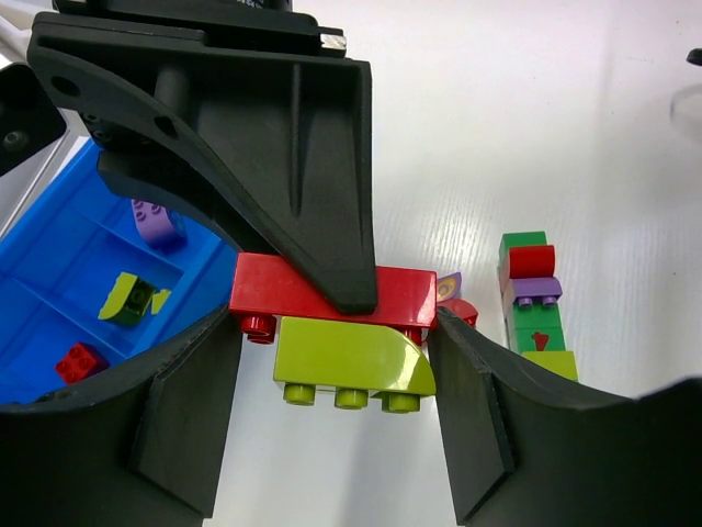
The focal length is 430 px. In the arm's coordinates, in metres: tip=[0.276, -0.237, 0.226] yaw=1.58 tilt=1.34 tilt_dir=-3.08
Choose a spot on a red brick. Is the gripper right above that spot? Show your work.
Red brick: pixel (270, 288)
Going straight down, the gripper lands at: (335, 317)
Error right in the image ≈ -0.013 m
Error up in the image ≈ 0.001 m
Image right, in the arm's axes = (cos(yaw), sin(yaw)) = (cos(1.58), sin(1.58)) = (-0.009, 1.000)
Image up, in the arm's axes = (-sin(yaw), cos(yaw)) = (-1.000, -0.009)
Move = error right × image right + error up × image up = -0.013 × (-0.009, 1.000) + 0.001 × (-1.000, -0.009) = (-0.001, -0.013) m
Goal = tip + move = (0.276, -0.237) + (-0.001, -0.013) = (0.275, -0.250) m
Distance to move = √((-0.001)² + (-0.013)²) = 0.013 m
Lined up (within 0.02 m)? 0.013 < 0.02, so yes
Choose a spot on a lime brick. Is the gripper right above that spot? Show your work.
Lime brick: pixel (351, 366)
Going straight down, the gripper lands at: (335, 317)
Error right in the image ≈ 0.010 m
Error up in the image ≈ -0.021 m
Image right, in the arm's axes = (cos(yaw), sin(yaw)) = (cos(1.58), sin(1.58)) = (-0.009, 1.000)
Image up, in the arm's axes = (-sin(yaw), cos(yaw)) = (-1.000, -0.009)
Move = error right × image right + error up × image up = 0.010 × (-0.009, 1.000) + (-0.021) × (-1.000, -0.009) = (0.021, 0.010) m
Goal = tip + move = (0.276, -0.237) + (0.021, 0.010) = (0.297, -0.227) m
Distance to move = √(0.021² + 0.010²) = 0.023 m
Lined up (within 0.02 m)? 0.023 ≥ 0.02, so no
